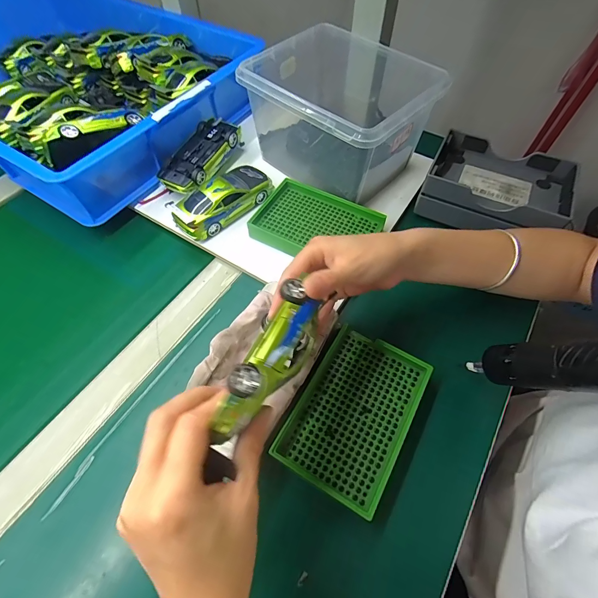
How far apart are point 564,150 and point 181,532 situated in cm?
104.6

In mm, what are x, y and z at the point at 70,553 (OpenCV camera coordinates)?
(-174, 193, 255)

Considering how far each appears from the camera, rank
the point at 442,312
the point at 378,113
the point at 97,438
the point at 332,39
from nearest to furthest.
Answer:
the point at 97,438, the point at 442,312, the point at 332,39, the point at 378,113

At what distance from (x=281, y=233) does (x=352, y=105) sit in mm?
254

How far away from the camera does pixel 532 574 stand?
0.234m

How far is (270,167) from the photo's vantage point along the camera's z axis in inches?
19.08

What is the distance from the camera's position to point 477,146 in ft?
1.381

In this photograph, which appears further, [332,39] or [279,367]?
[332,39]

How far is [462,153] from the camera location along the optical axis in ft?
1.404

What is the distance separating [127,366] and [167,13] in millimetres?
608

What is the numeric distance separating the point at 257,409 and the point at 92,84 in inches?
25.46

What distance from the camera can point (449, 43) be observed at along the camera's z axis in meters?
0.554

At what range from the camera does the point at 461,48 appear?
545 mm

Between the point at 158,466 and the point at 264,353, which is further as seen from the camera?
the point at 264,353

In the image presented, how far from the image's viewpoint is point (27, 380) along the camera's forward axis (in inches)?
13.24

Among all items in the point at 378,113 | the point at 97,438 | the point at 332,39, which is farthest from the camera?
the point at 378,113

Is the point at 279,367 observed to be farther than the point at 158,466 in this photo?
Yes

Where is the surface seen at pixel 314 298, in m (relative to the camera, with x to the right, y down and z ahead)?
(0.011, 0.000, 0.236)

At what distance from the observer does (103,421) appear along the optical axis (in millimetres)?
304

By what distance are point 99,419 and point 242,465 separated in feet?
0.635

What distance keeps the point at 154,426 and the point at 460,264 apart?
0.274 meters

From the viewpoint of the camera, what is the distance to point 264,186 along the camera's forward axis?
1.396 ft

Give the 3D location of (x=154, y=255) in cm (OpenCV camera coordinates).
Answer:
(-18.3, -5.6, 42.4)
